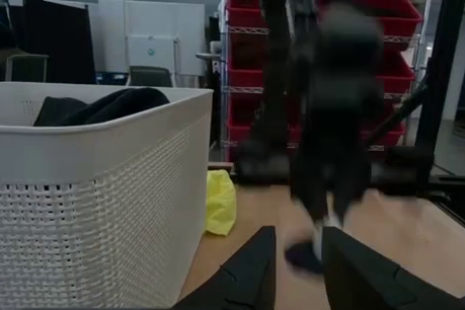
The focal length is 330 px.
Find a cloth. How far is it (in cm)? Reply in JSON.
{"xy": [222, 194], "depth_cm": 57.1}
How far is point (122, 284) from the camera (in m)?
0.204
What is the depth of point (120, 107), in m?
0.332
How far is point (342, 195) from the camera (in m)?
0.305
